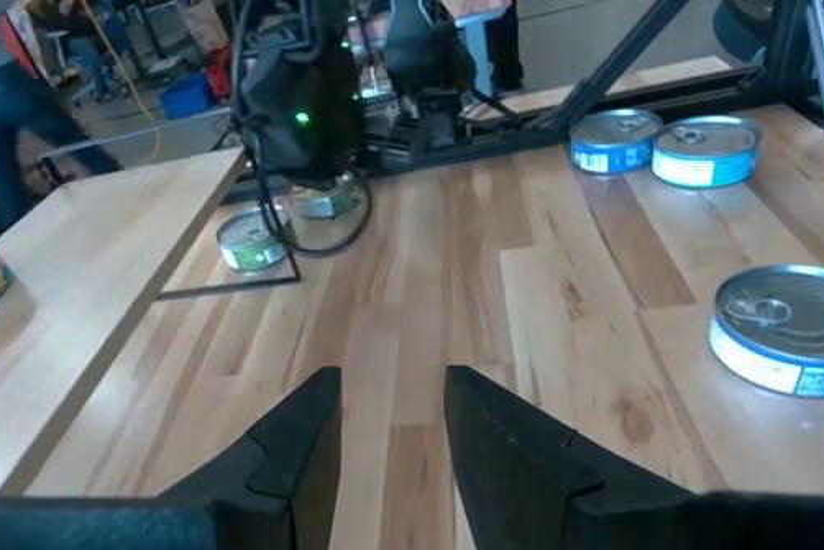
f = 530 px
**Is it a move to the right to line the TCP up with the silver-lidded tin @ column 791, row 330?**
Yep.

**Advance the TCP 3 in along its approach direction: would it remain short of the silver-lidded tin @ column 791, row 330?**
Yep.

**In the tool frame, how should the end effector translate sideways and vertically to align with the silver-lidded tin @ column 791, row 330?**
Right by 9.6 in, down by 2.6 in.

